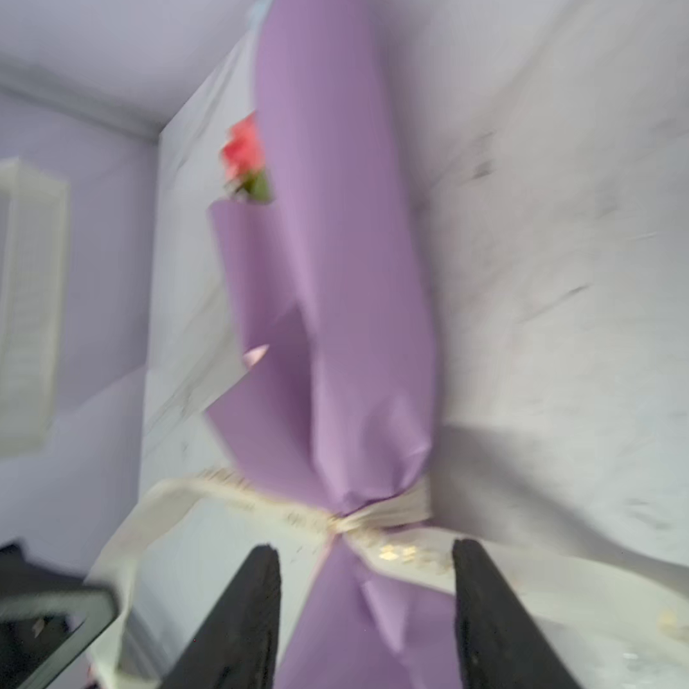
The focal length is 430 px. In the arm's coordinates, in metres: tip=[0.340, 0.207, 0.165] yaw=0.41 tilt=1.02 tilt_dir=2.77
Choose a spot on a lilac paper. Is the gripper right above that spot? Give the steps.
Lilac paper: at (327, 418)
Going straight down, the gripper lands at: (610, 480)
Error right in the image ≈ -0.082 m
Error up in the image ≈ 0.026 m
Image right, in the arm's axes = (cos(yaw), sin(yaw)) = (cos(0.41), sin(0.41)) = (0.917, 0.399)
Image up, in the arm's axes = (-sin(yaw), cos(yaw)) = (-0.399, 0.917)
Move = error right × image right + error up × image up = -0.082 × (0.917, 0.399) + 0.026 × (-0.399, 0.917) = (-0.086, -0.009) m
Target = tip + move = (0.340, 0.207) + (-0.086, -0.009) = (0.254, 0.198) m
Length of the move = √((-0.086)² + (-0.009)²) = 0.086 m
Lined up (within 0.02 m)? 0.086 ≥ 0.02, so no
